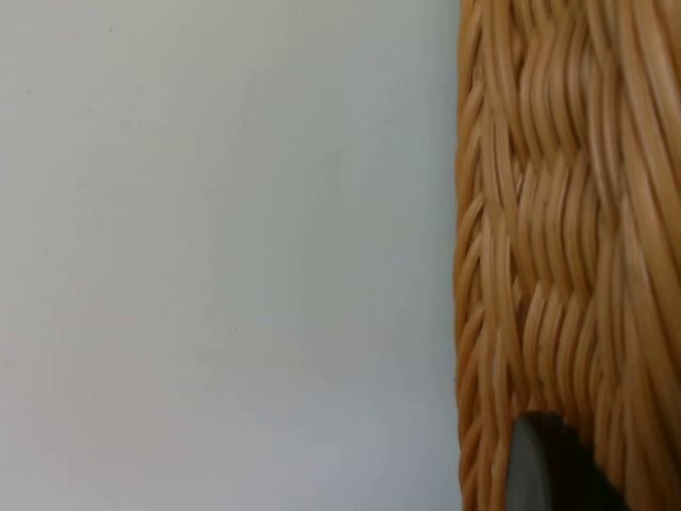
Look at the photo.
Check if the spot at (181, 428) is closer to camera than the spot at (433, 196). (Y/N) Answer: Y
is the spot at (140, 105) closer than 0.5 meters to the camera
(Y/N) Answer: Y
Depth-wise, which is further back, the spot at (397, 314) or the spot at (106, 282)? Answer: spot at (397, 314)
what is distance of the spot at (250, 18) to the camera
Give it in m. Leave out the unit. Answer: 0.246
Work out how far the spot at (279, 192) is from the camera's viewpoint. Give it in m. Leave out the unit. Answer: 0.253
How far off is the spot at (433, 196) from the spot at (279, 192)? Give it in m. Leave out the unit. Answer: 0.077
